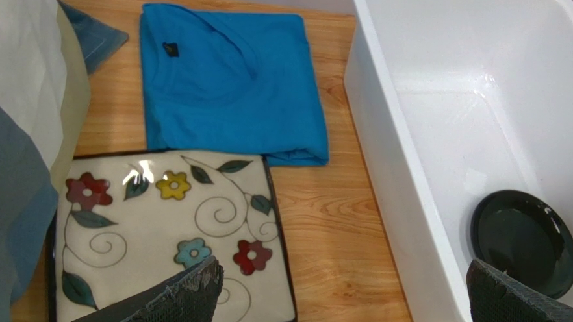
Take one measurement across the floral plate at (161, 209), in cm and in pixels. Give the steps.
Real span: about 21.8 cm
Edge pixels: (56, 232), (284, 247)
Span in pixels = sqrt((284 - 56)^2 + (247 - 232)^2) = 228 px
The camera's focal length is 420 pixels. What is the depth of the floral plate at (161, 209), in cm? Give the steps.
Distance from the camera = focal length * real span / span in pixels = 420 * 21.8 / 228 = 40.2 cm
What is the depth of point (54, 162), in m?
0.356
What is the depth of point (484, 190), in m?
0.570
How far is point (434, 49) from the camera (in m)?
0.597
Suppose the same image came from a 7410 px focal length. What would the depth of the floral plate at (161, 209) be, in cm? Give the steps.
Distance from the camera = focal length * real span / span in pixels = 7410 * 21.8 / 228 = 708.5 cm
